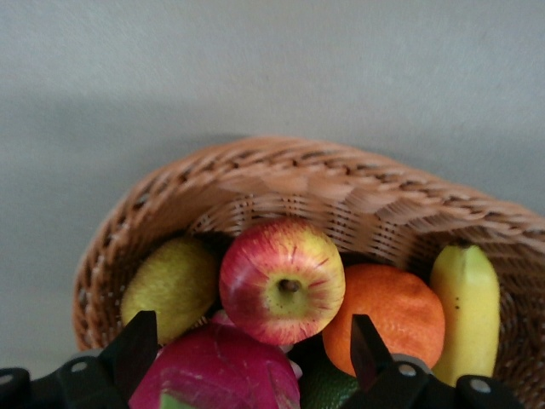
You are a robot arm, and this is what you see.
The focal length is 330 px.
Question: To bring the yellow-green pear-like fruit at column 170, row 285 within the gripper's grasp, should the gripper travel toward the camera image's left side?
Answer: Yes

Question: If you covered the left half of this photo with your hand, would most of the yellow-green pear-like fruit at column 170, row 285 still be visible?
Answer: No

Question: If the image were flipped top-to-bottom, would the orange ridged fruit at column 387, row 315 lie to the right or left of the magenta dragon fruit at column 217, row 371?
Answer: Right

Question: Measuring the gap starting at the gripper and ending at the orange ridged fruit at column 387, row 315, which direction would the ruler point, from the camera's view, right or left?
Answer: Right

